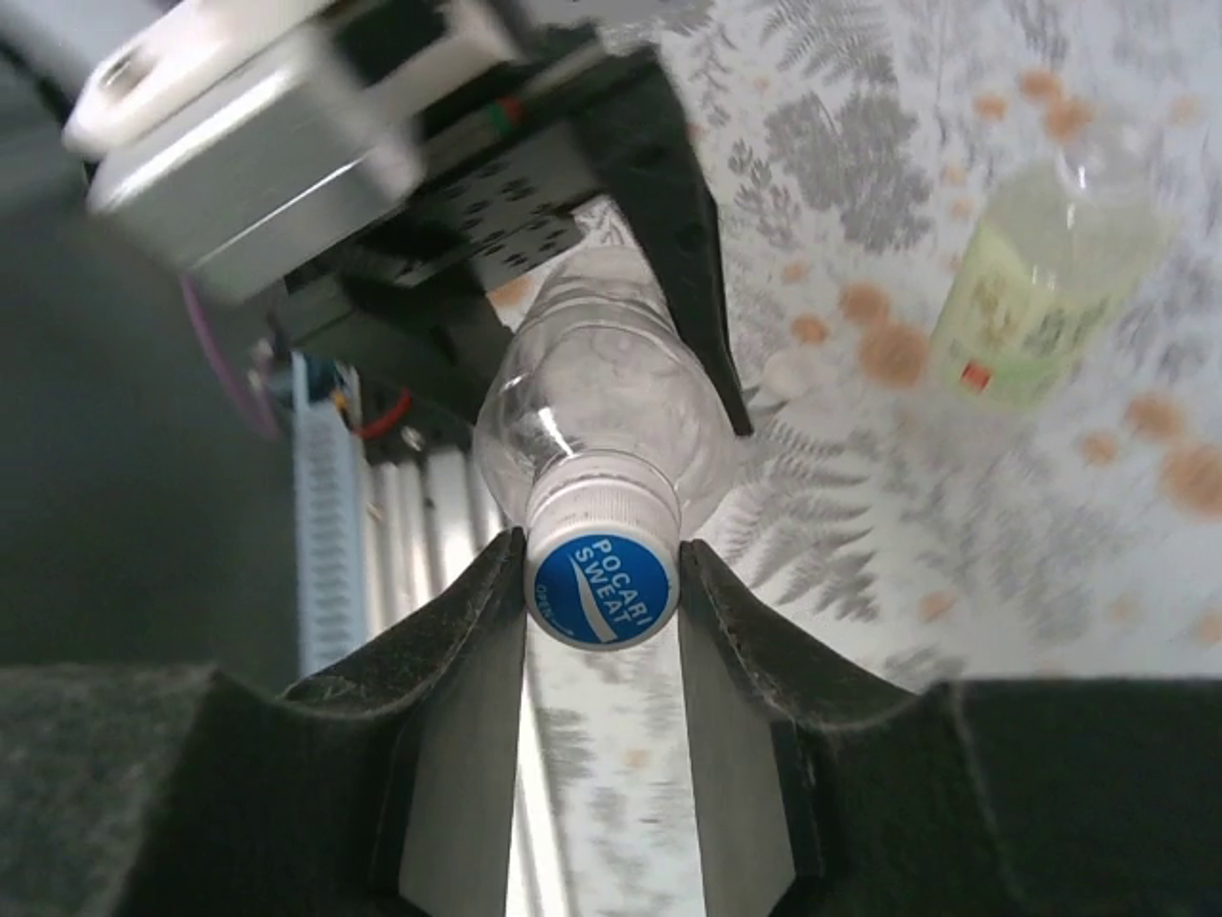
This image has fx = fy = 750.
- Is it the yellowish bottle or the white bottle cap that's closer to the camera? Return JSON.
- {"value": "white bottle cap"}
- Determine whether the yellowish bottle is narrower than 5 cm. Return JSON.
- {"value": false}
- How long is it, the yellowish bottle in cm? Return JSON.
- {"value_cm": 13.2}
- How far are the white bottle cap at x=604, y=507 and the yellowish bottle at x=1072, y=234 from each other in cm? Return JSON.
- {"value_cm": 22.9}
